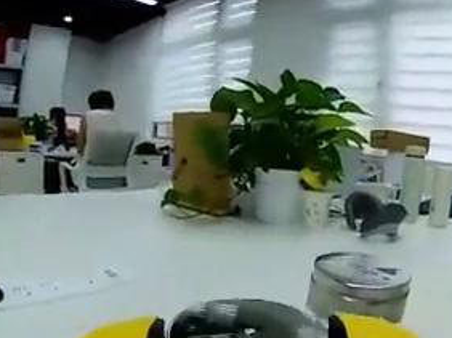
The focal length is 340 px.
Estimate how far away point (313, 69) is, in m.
2.621
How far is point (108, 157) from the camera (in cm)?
238.7
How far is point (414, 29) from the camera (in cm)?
206.1
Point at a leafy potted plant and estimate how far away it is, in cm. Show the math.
Position in the image: (294, 127)
Edges: (228, 162), (353, 126)
Apparent size = sqrt((353 - 228)**2 + (162 - 126)**2) = 130 px
Physical size ~ 30.2 cm
Depth = focal length * physical size / apparent size = 340 * 30.2 / 130 = 79.0 cm
